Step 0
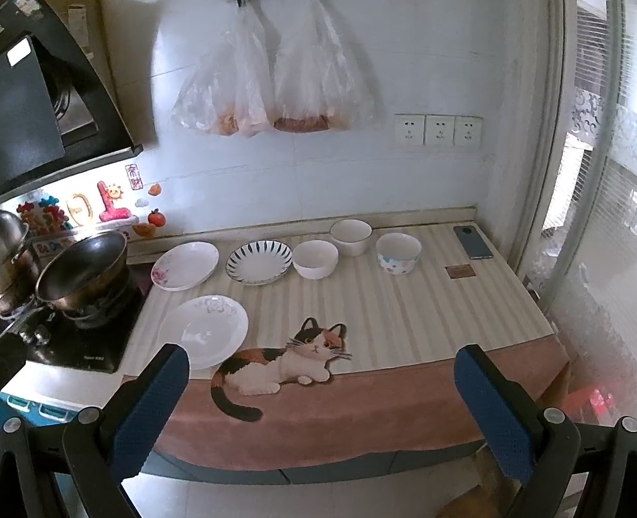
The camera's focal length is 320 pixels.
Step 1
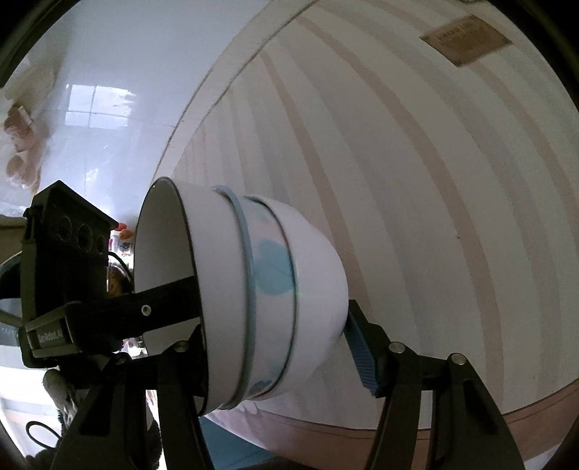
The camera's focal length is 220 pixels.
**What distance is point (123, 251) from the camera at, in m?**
0.743 m

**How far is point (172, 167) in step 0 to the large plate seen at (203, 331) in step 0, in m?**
0.459 m

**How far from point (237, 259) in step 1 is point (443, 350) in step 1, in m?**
0.132 m

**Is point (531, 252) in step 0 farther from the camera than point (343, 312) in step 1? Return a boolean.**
true

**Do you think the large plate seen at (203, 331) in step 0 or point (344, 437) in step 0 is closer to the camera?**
point (344, 437) in step 0

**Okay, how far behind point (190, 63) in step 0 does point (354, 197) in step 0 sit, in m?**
0.273 m

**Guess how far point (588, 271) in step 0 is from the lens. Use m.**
0.580 m

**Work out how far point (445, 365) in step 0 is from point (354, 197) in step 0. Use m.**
0.529 m

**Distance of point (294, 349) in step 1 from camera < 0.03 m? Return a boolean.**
false

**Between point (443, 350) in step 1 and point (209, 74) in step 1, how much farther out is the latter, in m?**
0.161 m

